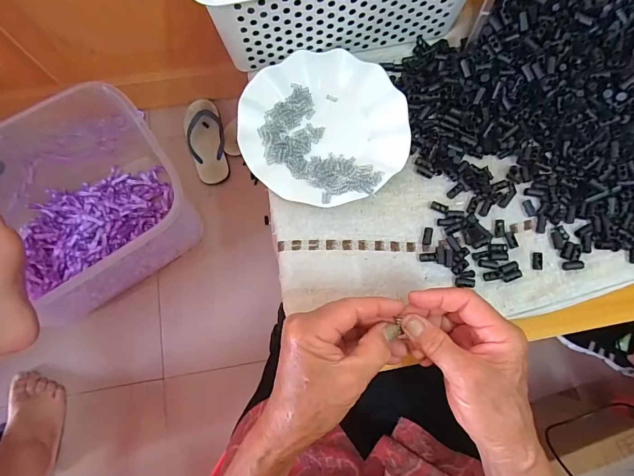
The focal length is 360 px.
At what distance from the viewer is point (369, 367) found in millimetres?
265

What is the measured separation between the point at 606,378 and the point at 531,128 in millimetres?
716

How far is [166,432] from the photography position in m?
0.792

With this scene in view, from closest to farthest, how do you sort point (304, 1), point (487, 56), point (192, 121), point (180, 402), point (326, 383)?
1. point (326, 383)
2. point (304, 1)
3. point (487, 56)
4. point (180, 402)
5. point (192, 121)

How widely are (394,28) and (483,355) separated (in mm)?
355

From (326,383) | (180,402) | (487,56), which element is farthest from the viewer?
(180,402)

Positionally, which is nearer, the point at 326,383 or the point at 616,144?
the point at 326,383

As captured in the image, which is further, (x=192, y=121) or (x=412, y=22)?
(x=192, y=121)

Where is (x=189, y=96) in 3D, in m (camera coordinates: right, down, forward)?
(-0.328, -0.366, 0.935)

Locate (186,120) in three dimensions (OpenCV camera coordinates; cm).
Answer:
(-32.7, -29.6, 91.4)

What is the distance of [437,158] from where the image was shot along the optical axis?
0.398m

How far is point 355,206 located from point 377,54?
189 mm

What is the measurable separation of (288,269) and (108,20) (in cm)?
64.9

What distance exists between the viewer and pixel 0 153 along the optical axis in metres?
0.886

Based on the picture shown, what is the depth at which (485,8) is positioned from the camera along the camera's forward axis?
355 mm

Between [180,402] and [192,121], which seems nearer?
[180,402]

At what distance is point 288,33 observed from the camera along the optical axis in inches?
14.95

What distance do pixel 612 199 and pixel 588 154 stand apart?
0.176 feet

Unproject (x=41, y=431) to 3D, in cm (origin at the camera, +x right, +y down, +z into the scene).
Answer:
(-53.7, 37.7, 72.5)

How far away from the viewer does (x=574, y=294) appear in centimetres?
36.3

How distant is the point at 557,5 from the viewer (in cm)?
35.6

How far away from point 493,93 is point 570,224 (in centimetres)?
16.4

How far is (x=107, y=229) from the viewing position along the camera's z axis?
2.743ft
